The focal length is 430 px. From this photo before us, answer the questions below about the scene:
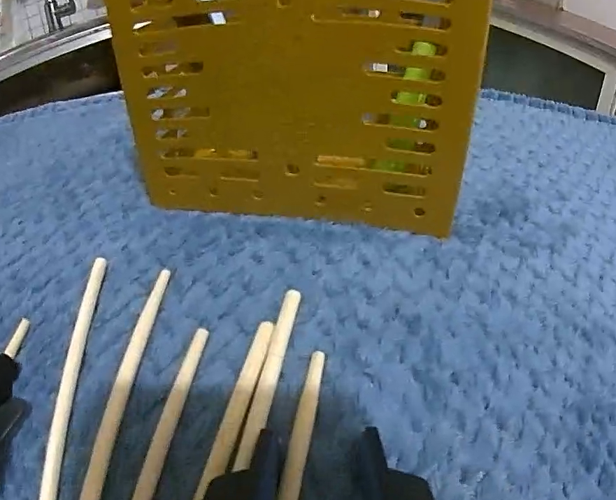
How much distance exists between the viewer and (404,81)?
6.01 inches

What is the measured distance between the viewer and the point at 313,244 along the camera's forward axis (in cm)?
18.8

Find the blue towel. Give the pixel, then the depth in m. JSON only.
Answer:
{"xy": [595, 359], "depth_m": 0.137}

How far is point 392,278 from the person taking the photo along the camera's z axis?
172 mm

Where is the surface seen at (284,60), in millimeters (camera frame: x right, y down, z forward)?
(-9, -74, 156)

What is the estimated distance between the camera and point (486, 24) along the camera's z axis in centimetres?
13.1

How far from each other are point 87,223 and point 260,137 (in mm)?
107

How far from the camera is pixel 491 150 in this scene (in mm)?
261

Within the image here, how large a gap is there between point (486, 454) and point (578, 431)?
0.122 ft

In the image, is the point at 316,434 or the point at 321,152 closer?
the point at 316,434

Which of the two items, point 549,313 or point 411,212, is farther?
point 411,212

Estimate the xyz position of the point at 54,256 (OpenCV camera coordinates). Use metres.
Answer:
(-0.129, -0.002, 0.193)

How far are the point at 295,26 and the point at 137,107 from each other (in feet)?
0.270

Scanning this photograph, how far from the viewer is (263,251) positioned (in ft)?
0.608

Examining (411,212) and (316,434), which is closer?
(316,434)

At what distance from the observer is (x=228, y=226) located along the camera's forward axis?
200 millimetres

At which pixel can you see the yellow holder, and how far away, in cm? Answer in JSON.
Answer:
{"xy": [301, 80], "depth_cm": 16.1}

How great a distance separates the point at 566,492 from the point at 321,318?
0.348 ft

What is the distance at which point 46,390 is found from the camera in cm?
13.4
